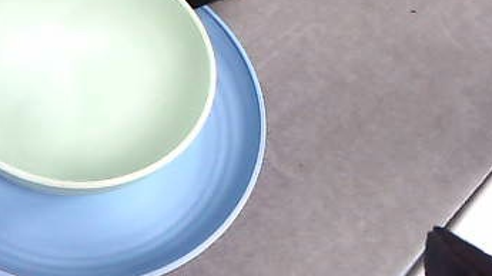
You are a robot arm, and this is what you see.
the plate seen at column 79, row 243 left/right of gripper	left
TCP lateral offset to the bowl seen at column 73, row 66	2.7 in to the left
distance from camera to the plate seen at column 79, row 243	12.7 in
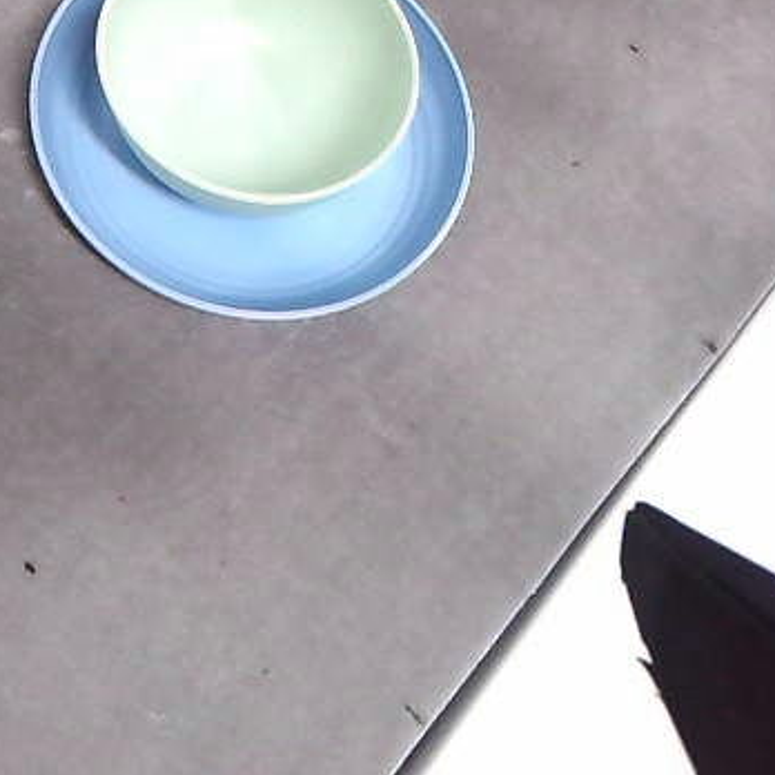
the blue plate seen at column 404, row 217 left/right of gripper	right
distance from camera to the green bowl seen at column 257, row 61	19.1 in
